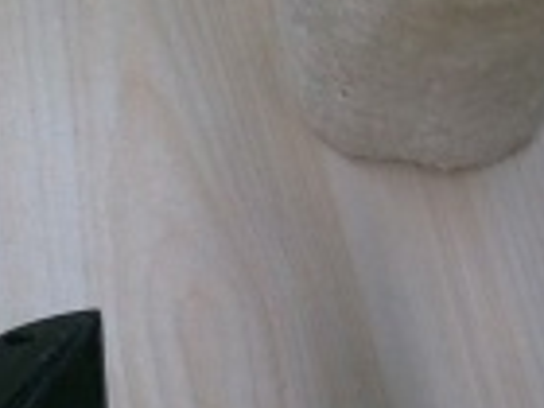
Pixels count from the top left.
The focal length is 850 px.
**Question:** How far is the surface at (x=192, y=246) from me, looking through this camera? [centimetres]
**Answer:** 18.6 cm

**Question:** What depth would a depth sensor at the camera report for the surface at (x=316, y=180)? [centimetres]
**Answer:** 18.8 cm

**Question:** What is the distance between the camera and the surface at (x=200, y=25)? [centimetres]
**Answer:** 20.2 cm

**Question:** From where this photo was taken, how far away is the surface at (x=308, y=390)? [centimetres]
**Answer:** 17.4 cm

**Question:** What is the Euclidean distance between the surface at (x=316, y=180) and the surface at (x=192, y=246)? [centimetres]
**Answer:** 3.1 cm

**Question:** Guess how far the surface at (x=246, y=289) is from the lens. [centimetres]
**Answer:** 18.2 cm

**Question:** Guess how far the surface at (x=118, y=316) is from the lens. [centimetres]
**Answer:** 18.3 cm

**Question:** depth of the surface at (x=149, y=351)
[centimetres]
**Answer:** 18.0 cm

